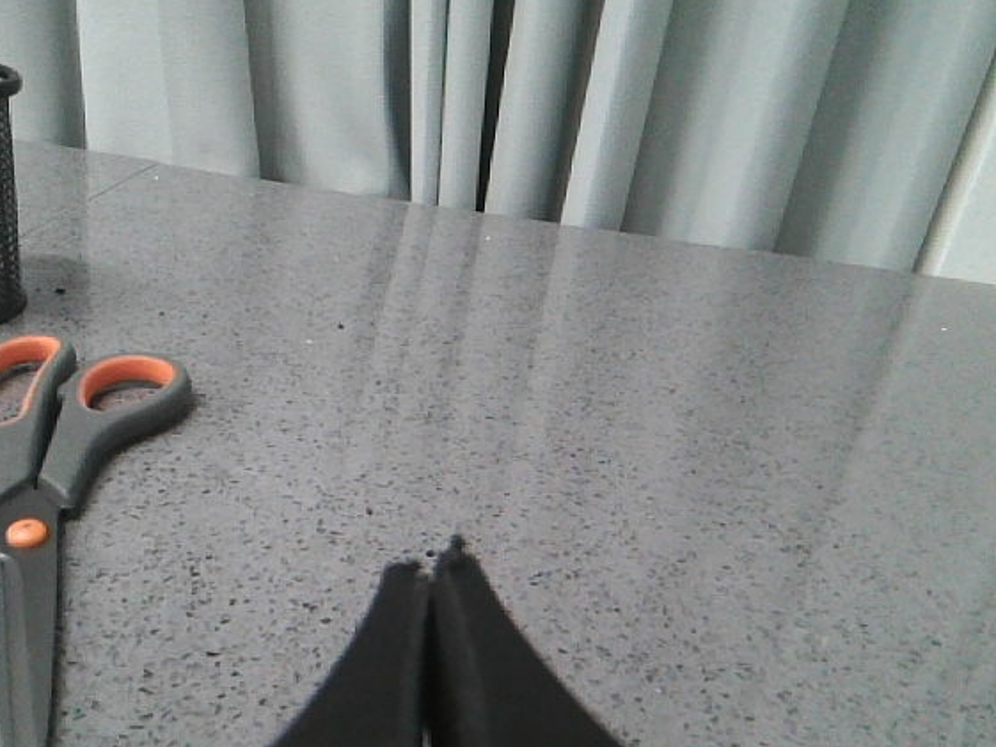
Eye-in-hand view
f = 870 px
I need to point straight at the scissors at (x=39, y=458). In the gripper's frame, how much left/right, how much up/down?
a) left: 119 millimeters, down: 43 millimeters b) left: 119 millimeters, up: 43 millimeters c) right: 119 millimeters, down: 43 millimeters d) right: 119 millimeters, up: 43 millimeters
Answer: a) left: 119 millimeters, down: 43 millimeters
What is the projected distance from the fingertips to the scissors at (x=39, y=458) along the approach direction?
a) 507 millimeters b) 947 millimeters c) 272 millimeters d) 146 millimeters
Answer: d) 146 millimeters
